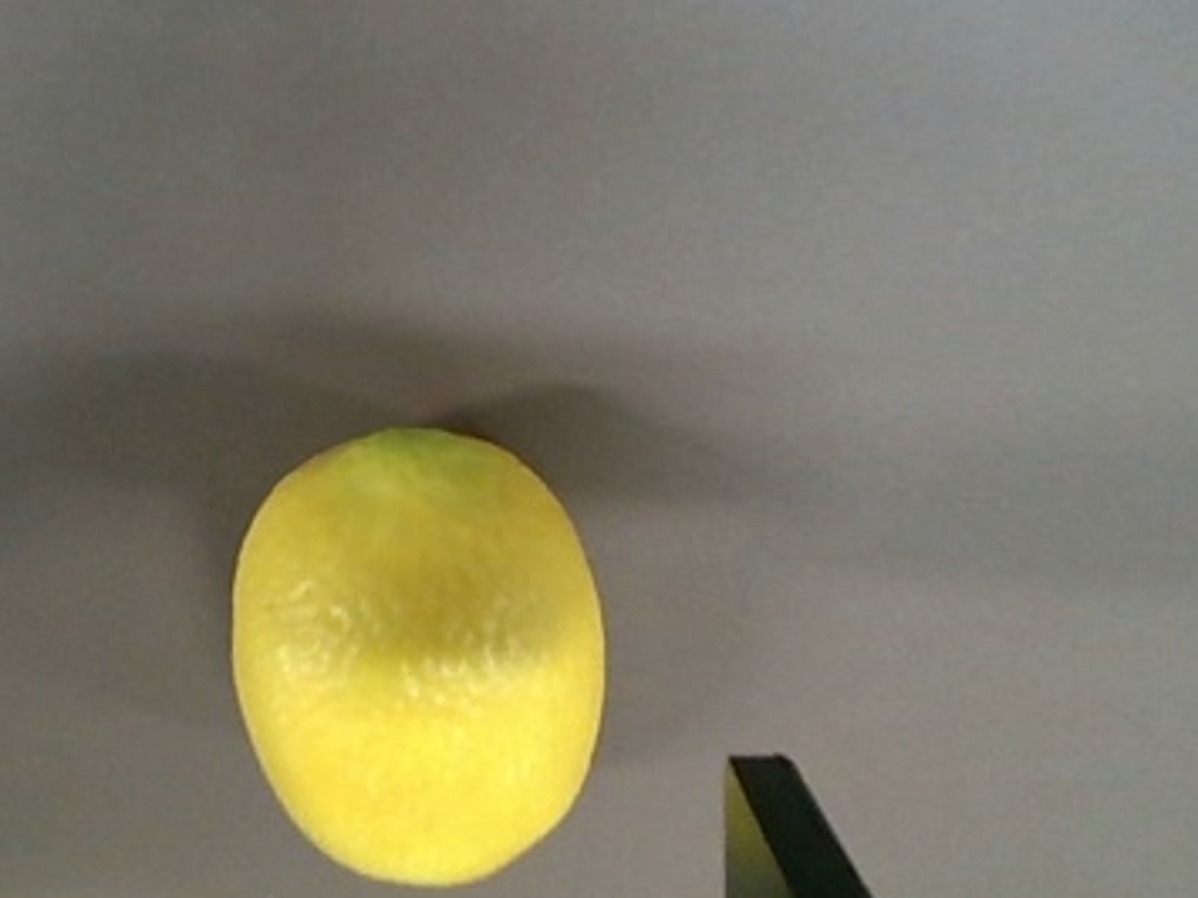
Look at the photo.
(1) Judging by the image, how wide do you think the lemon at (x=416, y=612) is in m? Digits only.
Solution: 0.058
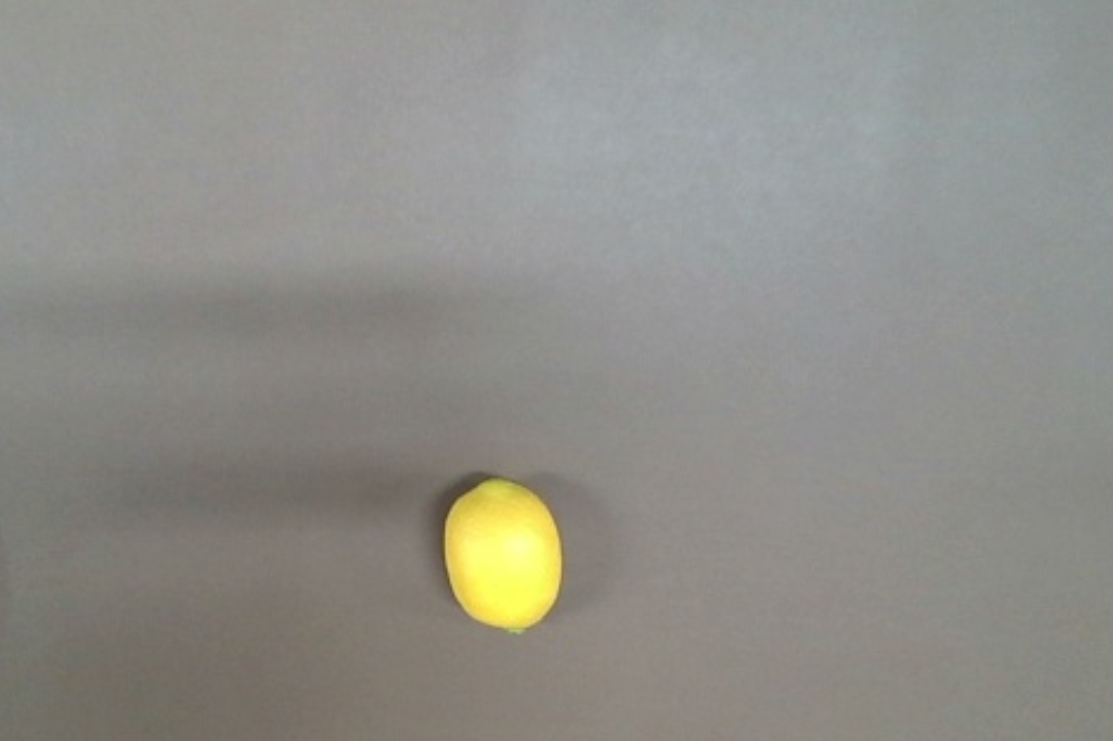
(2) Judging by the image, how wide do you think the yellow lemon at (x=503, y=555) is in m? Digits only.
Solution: 0.060
